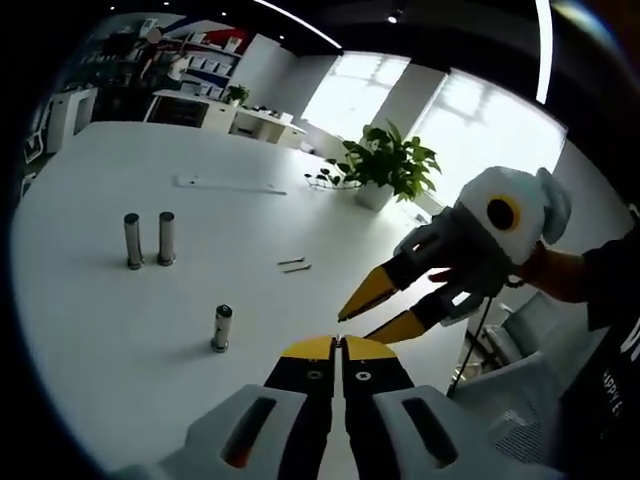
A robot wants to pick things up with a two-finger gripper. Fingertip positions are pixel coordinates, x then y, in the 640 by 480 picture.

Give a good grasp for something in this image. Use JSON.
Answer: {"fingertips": [[207, 305], [236, 356]]}

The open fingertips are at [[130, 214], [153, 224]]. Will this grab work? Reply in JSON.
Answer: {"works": false, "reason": "misses"}

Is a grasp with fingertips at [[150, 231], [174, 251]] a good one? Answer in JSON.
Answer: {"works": true}

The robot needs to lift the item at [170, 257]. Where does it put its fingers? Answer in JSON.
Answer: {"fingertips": [[150, 238], [181, 238]]}

